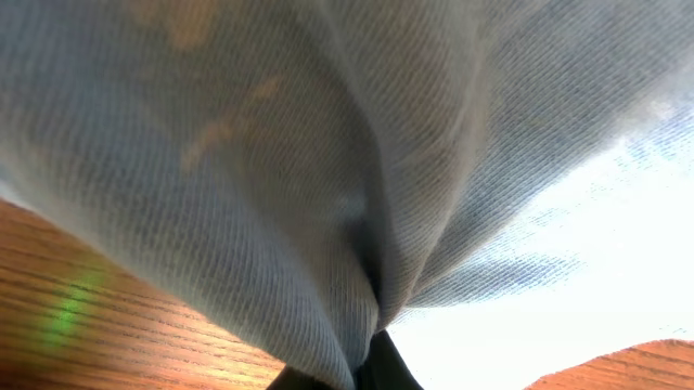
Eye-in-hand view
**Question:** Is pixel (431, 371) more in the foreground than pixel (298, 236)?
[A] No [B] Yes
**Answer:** A

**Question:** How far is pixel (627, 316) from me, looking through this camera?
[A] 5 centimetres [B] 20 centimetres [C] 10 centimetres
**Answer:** C

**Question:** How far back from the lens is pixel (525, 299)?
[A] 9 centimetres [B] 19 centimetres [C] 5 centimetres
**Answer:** A

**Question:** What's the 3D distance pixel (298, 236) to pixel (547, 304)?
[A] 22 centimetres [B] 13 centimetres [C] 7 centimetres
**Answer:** C

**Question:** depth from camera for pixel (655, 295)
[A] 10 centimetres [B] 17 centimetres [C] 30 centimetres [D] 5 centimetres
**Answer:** A

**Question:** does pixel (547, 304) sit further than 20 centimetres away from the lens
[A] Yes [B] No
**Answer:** B

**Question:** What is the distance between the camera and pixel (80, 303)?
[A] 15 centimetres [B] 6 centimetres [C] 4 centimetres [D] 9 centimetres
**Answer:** D

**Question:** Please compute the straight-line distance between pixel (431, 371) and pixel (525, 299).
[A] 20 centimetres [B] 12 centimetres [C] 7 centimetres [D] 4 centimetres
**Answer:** D

